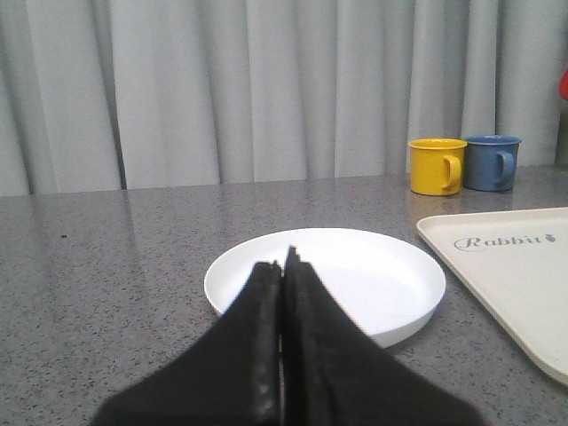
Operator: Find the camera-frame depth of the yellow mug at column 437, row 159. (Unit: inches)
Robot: Its depth is about 22.9 inches.
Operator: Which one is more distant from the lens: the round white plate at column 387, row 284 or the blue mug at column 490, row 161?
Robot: The blue mug is the more distant one.
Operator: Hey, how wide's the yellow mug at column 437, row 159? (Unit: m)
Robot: About 0.072 metres, judging by the image.
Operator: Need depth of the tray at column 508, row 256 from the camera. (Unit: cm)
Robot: Estimated at 39.4 centimetres.
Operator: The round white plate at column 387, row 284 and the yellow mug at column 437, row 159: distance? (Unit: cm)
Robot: ~28.0 centimetres
